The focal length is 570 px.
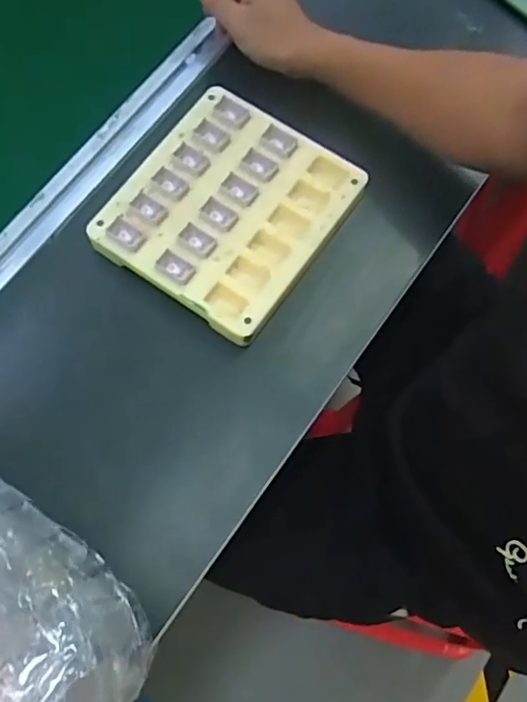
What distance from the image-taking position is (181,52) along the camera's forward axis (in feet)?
2.043

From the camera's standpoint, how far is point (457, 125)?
0.503 meters

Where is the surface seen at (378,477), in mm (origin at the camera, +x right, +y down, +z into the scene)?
(111, 126, 548)

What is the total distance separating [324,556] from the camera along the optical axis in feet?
1.747

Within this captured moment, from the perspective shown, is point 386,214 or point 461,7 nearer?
point 386,214

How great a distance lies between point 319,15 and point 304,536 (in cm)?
55.7

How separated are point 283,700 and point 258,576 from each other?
70.9 cm

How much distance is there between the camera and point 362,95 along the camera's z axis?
556mm

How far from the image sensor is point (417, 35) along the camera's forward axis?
2.167ft

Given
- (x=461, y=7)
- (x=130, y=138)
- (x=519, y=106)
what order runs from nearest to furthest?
1. (x=519, y=106)
2. (x=130, y=138)
3. (x=461, y=7)

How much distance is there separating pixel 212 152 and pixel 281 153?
0.211 feet

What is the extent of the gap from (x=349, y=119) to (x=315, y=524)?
0.386m

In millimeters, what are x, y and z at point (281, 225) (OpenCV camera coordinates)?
(16, -110, 526)

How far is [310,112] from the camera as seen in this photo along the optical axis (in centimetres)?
56.5

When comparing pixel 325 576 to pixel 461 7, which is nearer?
pixel 325 576

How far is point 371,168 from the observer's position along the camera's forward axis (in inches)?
21.62

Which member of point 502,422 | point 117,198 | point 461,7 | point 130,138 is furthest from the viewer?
point 461,7

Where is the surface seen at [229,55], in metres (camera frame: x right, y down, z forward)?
(-0.036, -0.302, 0.616)

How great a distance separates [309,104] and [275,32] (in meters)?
0.067

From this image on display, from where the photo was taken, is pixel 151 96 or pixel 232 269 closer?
pixel 232 269

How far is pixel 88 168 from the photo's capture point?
57.0cm

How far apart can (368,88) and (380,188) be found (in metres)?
0.089

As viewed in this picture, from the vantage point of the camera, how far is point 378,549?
523 mm
